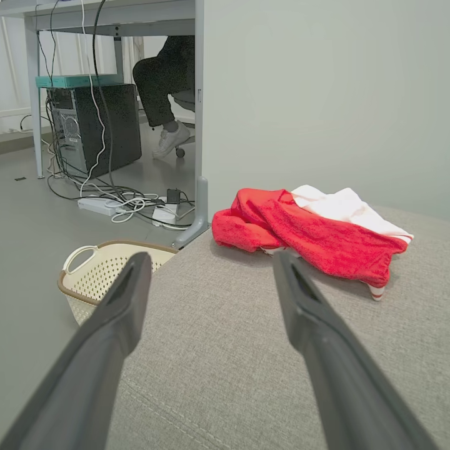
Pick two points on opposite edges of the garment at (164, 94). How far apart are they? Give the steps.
True size ≈ 42.7 cm
Endpoints: (164, 45), (164, 123)
Apparent size = 123 - 45 = 78 px
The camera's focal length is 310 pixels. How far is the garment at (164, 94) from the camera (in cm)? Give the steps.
Distance from the camera = focal length * true size / apparent size = 310 * 42.7 / 78 = 169.7 cm
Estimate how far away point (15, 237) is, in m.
1.18
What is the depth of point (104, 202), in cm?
139.8
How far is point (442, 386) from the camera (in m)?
0.22
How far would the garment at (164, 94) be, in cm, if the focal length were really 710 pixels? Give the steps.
Distance from the camera = focal length * true size / apparent size = 710 * 42.7 / 78 = 388.7 cm
